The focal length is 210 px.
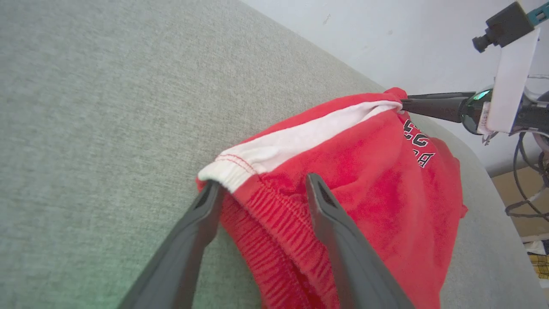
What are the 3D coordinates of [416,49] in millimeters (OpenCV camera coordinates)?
(308, -215, 444)

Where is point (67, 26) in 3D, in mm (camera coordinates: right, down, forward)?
(-119, -71, 116)

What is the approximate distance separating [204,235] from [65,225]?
56 mm

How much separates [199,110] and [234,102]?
0.027 m

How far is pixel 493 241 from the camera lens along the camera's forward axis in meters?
0.261

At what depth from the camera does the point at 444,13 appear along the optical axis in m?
0.378

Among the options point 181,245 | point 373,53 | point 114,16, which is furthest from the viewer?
point 373,53

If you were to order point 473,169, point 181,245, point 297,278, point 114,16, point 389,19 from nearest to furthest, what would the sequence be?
point 181,245, point 297,278, point 114,16, point 473,169, point 389,19

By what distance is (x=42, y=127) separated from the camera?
0.088 meters

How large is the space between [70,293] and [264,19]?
10.28 inches

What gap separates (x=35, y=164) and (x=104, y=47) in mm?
76

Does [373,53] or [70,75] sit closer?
[70,75]

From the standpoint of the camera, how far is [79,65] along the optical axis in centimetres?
10.8

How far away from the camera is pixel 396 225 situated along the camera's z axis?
14.4cm

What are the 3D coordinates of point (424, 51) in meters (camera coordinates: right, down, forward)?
(0.329, -0.212, 0.447)

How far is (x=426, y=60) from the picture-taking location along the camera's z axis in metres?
0.467

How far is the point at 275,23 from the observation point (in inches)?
9.43

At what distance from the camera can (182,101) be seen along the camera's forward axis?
12.6 centimetres

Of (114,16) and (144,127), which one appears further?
(114,16)

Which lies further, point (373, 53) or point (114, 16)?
point (373, 53)

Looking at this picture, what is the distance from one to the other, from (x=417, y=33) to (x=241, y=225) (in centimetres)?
51.6

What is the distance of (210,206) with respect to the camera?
81 mm

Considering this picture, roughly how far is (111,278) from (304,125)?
5.12 inches
